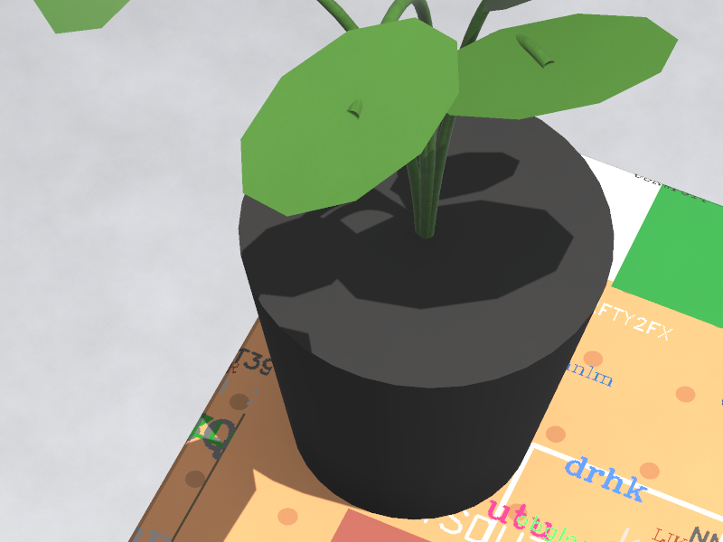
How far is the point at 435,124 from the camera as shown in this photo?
2.790 ft

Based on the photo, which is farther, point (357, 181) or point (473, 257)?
point (473, 257)

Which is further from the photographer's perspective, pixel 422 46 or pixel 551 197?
pixel 551 197

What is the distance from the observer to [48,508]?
1921 millimetres

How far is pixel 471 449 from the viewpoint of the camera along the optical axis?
110.5 centimetres

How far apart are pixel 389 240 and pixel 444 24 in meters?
1.084

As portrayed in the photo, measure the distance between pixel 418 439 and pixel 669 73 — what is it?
108.2 cm

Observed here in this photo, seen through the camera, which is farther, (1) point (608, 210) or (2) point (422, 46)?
(1) point (608, 210)

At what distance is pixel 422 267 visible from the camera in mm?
1079

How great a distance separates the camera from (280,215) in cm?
109.0

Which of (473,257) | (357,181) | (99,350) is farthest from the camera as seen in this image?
(99,350)

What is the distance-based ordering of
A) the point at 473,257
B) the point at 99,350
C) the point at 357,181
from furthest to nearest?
the point at 99,350 → the point at 473,257 → the point at 357,181

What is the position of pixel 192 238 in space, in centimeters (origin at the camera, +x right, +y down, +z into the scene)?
(-11.0, -2.1, 204.4)

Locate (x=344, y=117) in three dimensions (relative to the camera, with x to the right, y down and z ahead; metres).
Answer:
(-0.004, -0.041, 0.838)

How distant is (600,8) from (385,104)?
134.3cm

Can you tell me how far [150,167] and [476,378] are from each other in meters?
1.045

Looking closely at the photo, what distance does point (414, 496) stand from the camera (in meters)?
1.137

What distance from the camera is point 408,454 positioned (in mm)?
1103

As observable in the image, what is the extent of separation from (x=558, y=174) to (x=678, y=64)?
105.4cm

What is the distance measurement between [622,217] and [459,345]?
20.0 cm

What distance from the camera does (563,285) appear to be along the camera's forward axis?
1.076 m

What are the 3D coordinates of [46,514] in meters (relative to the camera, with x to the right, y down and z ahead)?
(-0.193, 0.150, 1.918)

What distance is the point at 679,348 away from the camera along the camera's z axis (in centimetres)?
120.6
